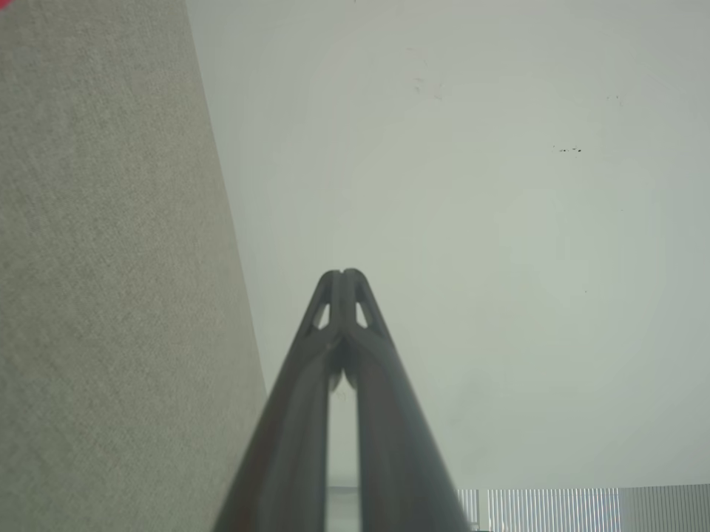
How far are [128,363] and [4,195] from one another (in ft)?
0.384

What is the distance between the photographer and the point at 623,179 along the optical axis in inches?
22.59

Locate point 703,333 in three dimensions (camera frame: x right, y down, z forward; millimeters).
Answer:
(721, 141, 722)

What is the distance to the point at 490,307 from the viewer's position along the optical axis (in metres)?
0.735

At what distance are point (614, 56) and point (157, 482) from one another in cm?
69.6

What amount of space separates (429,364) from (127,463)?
0.704m

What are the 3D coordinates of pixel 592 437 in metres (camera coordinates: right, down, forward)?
(0.592, 0.428, 0.894)

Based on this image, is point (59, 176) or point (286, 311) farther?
point (286, 311)

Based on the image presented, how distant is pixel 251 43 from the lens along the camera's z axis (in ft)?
1.560

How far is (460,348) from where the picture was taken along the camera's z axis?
0.783m

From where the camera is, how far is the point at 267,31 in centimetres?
46.8

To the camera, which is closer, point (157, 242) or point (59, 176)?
point (59, 176)

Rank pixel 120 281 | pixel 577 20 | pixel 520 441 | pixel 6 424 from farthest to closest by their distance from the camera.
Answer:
pixel 520 441 → pixel 577 20 → pixel 120 281 → pixel 6 424

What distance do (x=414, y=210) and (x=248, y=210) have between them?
28.7cm

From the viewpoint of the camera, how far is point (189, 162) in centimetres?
29.6

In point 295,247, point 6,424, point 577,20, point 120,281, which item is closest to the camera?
point 6,424

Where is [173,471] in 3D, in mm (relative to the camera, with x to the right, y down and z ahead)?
(-136, 155, 271)

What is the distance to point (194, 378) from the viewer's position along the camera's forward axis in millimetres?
306

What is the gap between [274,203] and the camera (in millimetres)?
616

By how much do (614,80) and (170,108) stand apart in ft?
1.883

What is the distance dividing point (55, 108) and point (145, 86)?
0.086 m

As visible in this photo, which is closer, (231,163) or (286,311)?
(231,163)

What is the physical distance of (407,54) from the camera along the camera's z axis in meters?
0.486
